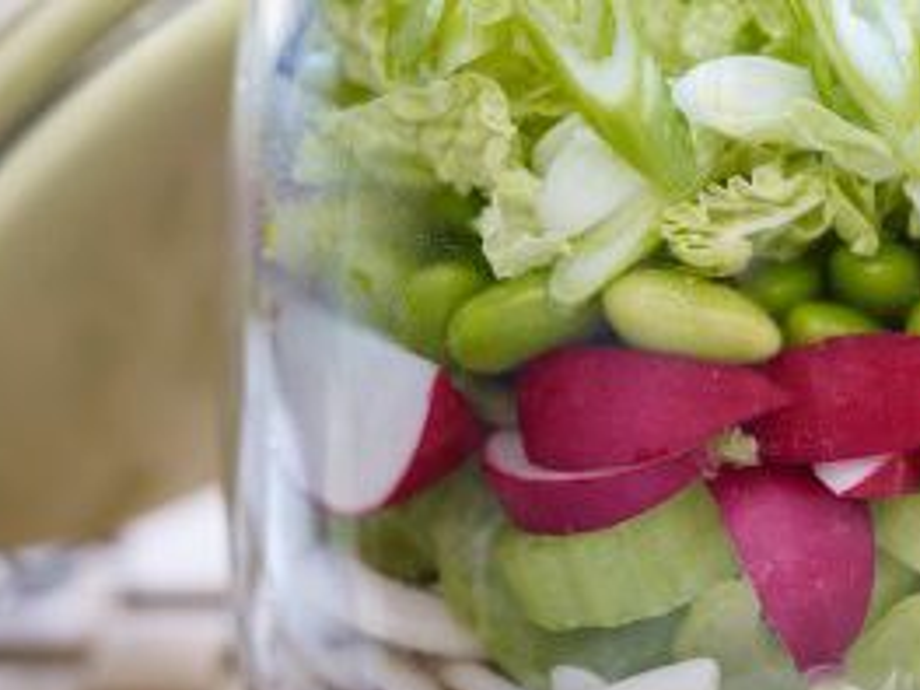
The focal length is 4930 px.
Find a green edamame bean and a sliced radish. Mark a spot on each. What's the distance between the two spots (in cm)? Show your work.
Green edamame bean: at (690, 316), depth ~ 45.7 cm
Sliced radish: at (886, 397), depth ~ 46.2 cm
Gap in the image plane ~ 2.0 cm
Depth gap = 46.2 - 45.7 = 0.5 cm
Straight-line distance = sqrt(gap in the image plane**2 + depth gap**2) = sqrt(2.0**2 + 0.5**2) = 2.1 cm
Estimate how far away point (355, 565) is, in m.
0.496
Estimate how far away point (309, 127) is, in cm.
49.0
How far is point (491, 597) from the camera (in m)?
0.479
